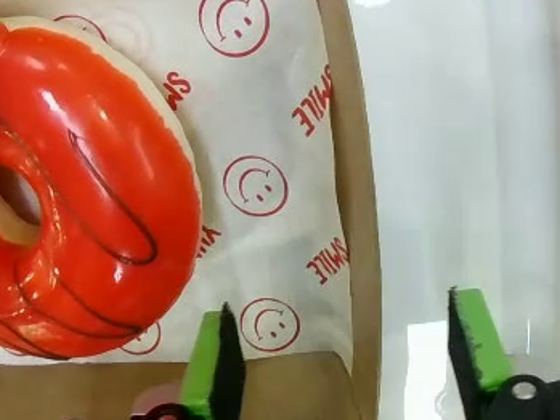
Please tell me the depth of the red donut at pixel (37, 188) as seen from the camera.
Answer:
129 mm
What's the as-the-crow-flies distance from the bare white tray at pixel (509, 88) to the red donut at pixel (37, 188)?
Answer:
119 mm
Give me the depth of point (84, 47).
Answer:
124 mm
